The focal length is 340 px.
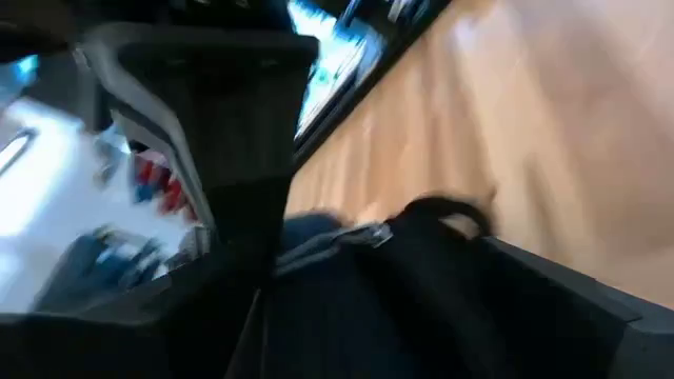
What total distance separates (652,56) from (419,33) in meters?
0.329

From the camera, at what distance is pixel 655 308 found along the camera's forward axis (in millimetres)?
62

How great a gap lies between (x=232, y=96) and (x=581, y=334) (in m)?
0.102

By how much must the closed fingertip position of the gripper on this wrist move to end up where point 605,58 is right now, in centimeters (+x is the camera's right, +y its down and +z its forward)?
(15.3, -10.2, 9.8)

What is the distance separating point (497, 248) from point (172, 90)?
101 millimetres

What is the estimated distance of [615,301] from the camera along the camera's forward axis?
6.4 centimetres

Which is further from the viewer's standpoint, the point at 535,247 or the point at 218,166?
the point at 535,247

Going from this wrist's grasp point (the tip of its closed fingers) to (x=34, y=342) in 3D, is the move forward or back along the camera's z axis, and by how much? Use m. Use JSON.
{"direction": "back", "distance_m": 0.075}

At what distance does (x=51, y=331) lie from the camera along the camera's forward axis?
36mm

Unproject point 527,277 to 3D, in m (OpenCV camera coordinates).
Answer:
(0.045, 0.020, 0.081)

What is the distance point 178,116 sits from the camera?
3.79 inches

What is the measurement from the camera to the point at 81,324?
4.0 centimetres

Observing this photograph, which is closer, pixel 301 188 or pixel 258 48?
pixel 258 48

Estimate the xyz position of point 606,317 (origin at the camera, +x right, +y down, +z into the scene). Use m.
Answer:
(0.048, 0.022, 0.060)

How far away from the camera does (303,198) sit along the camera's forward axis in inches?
25.24

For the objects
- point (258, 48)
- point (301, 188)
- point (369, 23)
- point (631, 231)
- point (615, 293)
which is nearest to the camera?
point (615, 293)

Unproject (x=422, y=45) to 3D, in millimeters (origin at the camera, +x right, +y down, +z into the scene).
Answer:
(113, -202, 465)

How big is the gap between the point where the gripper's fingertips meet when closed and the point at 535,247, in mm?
134

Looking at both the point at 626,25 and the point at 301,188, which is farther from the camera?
the point at 301,188

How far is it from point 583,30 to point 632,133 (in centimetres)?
10.1

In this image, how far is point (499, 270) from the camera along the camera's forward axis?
92 millimetres

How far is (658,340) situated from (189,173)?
0.111 meters

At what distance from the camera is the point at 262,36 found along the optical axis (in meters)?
0.095

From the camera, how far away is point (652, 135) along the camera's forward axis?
0.166 m

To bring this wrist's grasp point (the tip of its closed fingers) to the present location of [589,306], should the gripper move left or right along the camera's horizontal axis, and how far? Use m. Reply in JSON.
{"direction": "right", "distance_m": 0.037}

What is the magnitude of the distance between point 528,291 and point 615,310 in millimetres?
21

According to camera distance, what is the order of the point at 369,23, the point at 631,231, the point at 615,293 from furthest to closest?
the point at 369,23, the point at 631,231, the point at 615,293
